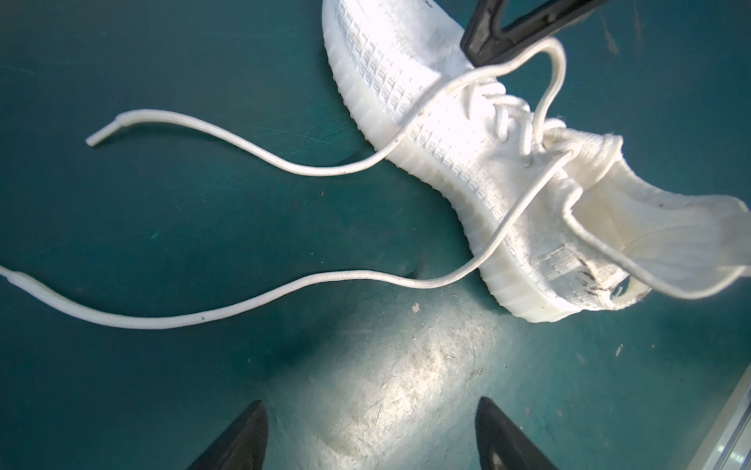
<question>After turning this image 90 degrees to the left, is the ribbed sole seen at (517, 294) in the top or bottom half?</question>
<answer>Top.</answer>
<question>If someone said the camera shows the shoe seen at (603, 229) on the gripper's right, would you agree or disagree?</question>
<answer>Agree.</answer>
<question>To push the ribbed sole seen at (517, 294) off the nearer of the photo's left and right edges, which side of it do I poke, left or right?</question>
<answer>Left.</answer>
